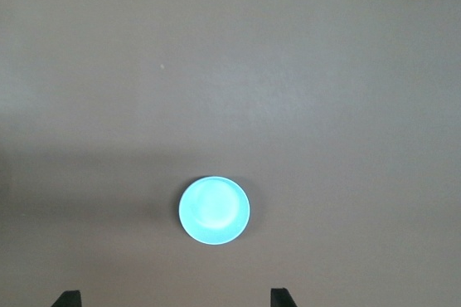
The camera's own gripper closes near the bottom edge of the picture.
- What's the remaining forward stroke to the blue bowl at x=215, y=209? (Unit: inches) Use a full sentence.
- The along-axis distance from the fingertips to the blue bowl at x=215, y=209 works out to 16.1 inches.
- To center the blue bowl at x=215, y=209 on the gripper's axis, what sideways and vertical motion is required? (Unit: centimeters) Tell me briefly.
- Go 4.6 centimeters right and 4.4 centimeters down.
